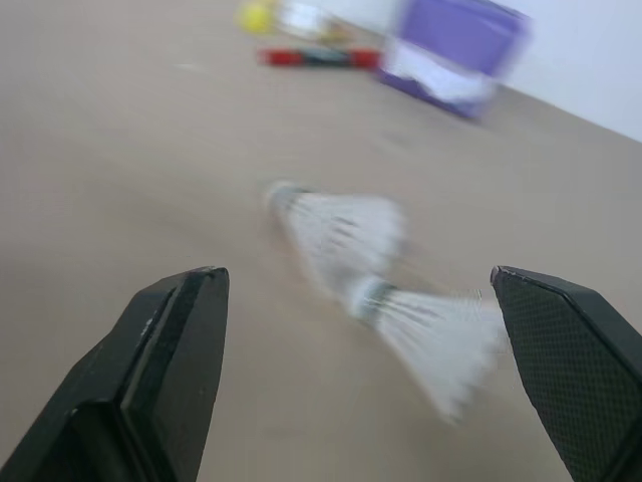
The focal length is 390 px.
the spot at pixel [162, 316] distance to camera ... 7 cm.
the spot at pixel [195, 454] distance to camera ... 7 cm.
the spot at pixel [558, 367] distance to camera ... 7 cm.
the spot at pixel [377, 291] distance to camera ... 22 cm.
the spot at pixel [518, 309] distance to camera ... 9 cm.
